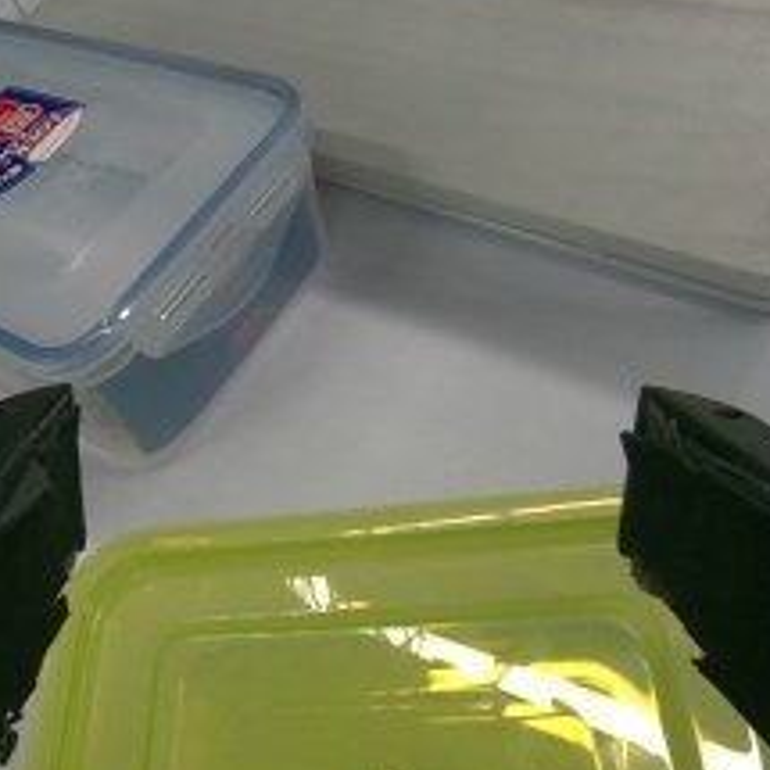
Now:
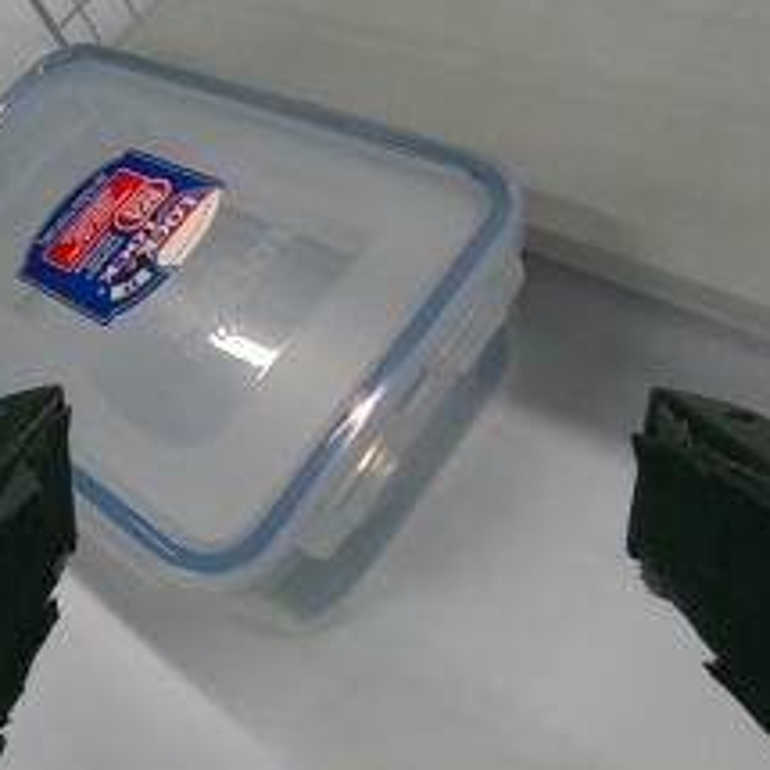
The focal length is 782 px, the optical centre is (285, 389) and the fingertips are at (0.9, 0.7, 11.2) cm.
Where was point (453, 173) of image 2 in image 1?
[258, 94]
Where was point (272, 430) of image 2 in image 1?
[107, 267]
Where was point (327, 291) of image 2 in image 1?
[158, 174]
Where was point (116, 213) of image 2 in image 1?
out of view
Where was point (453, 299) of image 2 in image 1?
[253, 171]
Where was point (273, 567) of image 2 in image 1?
[110, 357]
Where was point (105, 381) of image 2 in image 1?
out of view
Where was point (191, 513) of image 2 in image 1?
[43, 325]
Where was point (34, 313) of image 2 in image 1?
out of view
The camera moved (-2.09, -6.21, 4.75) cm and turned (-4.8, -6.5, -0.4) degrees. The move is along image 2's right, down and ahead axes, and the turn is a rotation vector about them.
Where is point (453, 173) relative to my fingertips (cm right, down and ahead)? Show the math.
In image 1: (258, 94)
Lens distortion: small
Corrected for the turn = (258, 94) rotated by (4.8, 6.5, 0.4) degrees = (350, 16)
Shift in y = 16 - 173 = -157 px
Pixels from centre = 16 - 389 = -373 px
Depth = (focal length × move down - pixels from centre × move ahead) / shift = (782 × (-6.21) - (-373) × 4.75) / (-157) = (-4856.22 - (-1771.75)) / (-157) = -3084.47 / (-157) = 19.6 cm
Right of the camera = (x - centre x) × depth / focal length = (453 - 285) × 19.6 / 782 = 4.2 cm
Down from the camera = (y - centre y) × depth / focal length = (173 - 389) × 19.6 / 782 = -5.4 cm
Offset = (right, down, depth) - fingertips = (4.2, -5.4, 19.6) - (0.9, 0.7, 11.2) = (3.3, -6.1, 8.4) cm
Is that point where the fingertips would close? no
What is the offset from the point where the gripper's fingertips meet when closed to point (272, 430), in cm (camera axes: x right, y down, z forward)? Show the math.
In image 1: (107, 267)
Lens distortion: small
Corrected for the turn = (107, 267) rotated by (4.8, 6.5, 0.4) degrees = (197, 201)
Shift in y = 201 - 430 = -229 px
Pixels from centre = 201 - 389 = -188 px
Depth = (focal length × move down - pixels from centre × move ahead) / shift = (782 × (-6.21) - (-188) × 4.75) / (-229) = (-4856.22 - (-893)) / (-229) = -3963.22 / (-229) = 17.3 cm
Right of the camera = (x - centre x) × depth / focal length = (272 - 285) × 17.3 / 782 = -0.3 cm
Down from the camera = (y - centre y) × depth / focal length = (430 - 389) × 17.3 / 782 = 0.9 cm
Offset = (right, down, depth) - fingertips = (-0.3, 0.9, 17.3) - (0.9, 0.7, 11.2) = (-1.2, 0.2, 6.1) cm
Is that point where the fingertips would close? no
